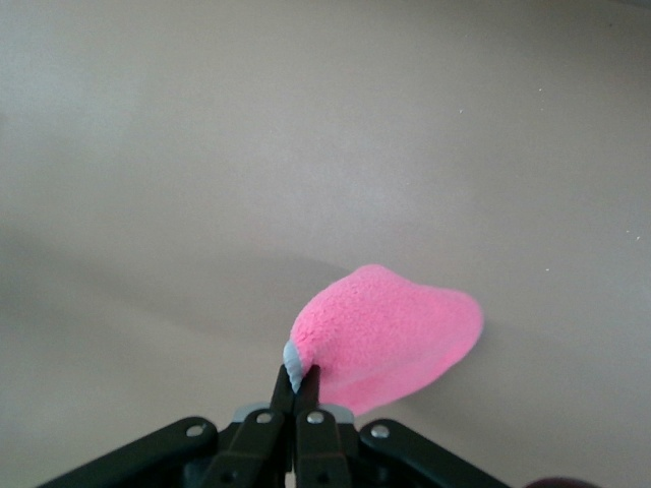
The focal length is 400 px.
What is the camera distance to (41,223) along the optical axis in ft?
1.806

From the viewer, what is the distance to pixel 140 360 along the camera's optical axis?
1.691 feet

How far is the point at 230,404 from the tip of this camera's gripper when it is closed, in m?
0.375

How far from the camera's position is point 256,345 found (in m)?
0.492

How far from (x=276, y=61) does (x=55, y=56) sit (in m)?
0.333

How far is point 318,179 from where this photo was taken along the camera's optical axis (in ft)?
1.607

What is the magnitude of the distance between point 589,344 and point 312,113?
418mm

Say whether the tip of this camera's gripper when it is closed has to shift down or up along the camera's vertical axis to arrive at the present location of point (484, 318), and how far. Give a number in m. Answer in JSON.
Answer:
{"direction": "down", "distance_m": 0.024}

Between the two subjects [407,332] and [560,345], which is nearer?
[407,332]

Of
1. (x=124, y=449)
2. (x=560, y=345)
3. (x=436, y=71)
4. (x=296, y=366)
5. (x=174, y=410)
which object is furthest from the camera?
(x=174, y=410)

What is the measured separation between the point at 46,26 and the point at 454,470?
2.449 ft

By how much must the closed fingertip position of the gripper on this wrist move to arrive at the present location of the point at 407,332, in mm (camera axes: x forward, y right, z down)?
(35, 51, -16)

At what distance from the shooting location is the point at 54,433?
53.1cm

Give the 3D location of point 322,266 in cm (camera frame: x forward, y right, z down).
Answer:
(48.3, -0.6, 2.6)

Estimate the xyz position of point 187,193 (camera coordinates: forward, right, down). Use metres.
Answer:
(0.517, -0.185, -0.068)

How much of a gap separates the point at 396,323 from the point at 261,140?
0.375 m

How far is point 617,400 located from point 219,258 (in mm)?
486

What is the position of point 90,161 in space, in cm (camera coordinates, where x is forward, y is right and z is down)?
(54.3, -33.1, -11.8)

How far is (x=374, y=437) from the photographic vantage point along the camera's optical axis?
107mm

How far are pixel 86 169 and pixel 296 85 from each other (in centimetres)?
31.4

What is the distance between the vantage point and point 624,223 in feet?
1.413

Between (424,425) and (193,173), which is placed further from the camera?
(193,173)

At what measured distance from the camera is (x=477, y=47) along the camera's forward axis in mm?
468

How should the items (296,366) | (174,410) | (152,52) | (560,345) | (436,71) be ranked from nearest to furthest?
1. (296,366)
2. (560,345)
3. (436,71)
4. (174,410)
5. (152,52)

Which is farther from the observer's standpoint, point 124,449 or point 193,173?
point 193,173

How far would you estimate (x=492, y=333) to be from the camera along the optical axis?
448 mm

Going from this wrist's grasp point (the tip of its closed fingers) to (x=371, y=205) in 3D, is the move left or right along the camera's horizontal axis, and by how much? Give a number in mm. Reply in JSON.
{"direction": "right", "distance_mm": 64}
